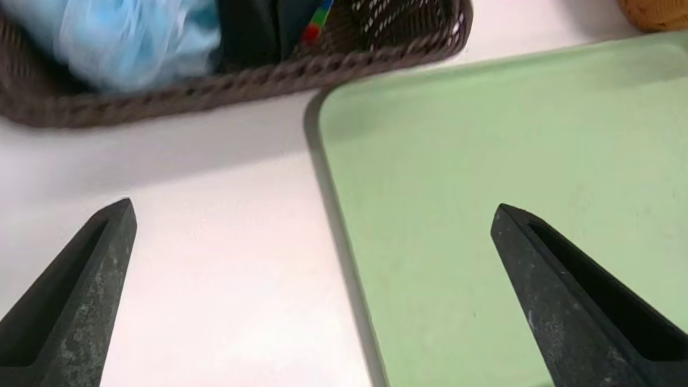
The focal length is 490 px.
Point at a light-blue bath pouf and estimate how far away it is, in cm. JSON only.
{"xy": [123, 17], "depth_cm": 27.0}
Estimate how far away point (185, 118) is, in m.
0.373
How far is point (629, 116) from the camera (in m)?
0.428
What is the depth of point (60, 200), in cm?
34.8
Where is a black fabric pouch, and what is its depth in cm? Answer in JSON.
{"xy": [267, 1], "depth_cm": 27.8}
